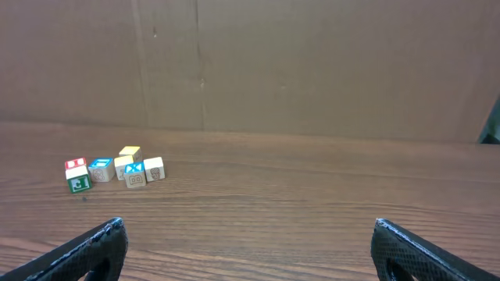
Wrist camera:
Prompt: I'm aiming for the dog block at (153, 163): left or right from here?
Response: left

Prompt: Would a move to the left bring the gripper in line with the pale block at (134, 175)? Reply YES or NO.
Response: YES.

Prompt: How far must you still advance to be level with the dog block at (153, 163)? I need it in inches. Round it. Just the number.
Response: 12

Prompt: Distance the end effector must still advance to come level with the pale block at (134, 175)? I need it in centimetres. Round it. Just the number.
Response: 28

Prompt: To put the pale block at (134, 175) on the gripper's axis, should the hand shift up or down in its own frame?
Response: down

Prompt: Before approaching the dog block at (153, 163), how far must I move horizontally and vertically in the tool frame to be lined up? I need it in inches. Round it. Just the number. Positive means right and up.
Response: -7, -6

